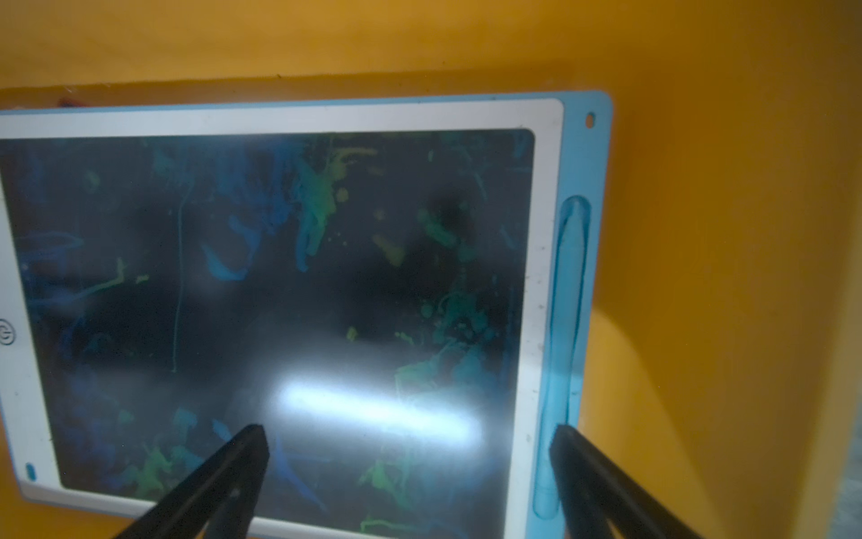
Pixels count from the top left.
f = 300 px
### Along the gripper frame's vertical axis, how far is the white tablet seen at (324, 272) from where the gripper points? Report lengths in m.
0.031 up

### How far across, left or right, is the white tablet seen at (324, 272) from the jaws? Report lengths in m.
0.038 to the left

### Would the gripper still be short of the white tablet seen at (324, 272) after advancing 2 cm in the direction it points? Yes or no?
Yes

